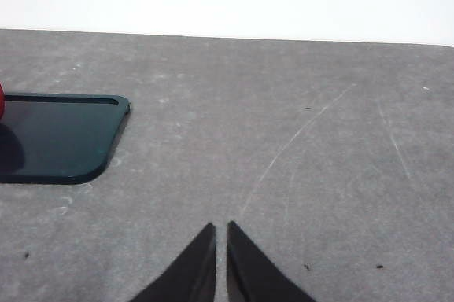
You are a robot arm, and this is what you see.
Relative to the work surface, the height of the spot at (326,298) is 0.0 centimeters.
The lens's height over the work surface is 20.6 centimeters.
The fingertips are 11.2 centimeters off the work surface.
